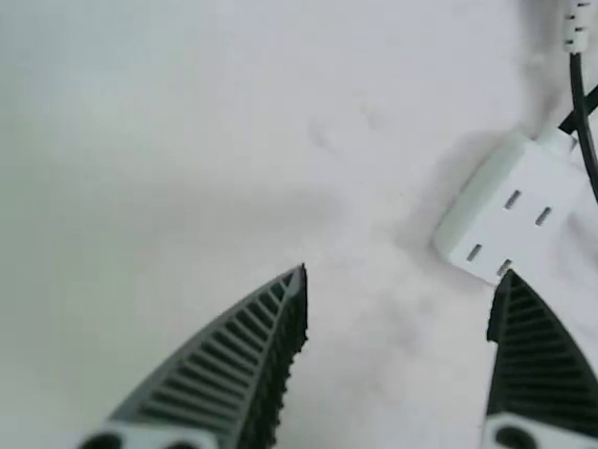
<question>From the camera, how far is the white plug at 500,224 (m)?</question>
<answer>0.175</answer>
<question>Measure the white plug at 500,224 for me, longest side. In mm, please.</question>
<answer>60</answer>
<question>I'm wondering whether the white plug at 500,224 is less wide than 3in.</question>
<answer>yes</answer>
